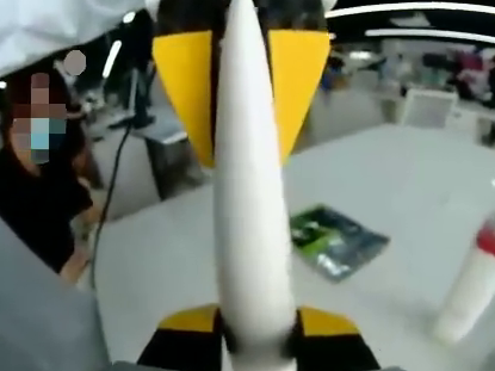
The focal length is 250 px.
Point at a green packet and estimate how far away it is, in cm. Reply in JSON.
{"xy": [336, 245], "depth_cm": 33.7}
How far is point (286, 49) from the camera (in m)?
0.077
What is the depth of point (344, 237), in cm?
34.9
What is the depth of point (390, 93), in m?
2.221
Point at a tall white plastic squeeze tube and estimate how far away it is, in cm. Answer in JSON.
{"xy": [258, 307], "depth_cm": 8.0}
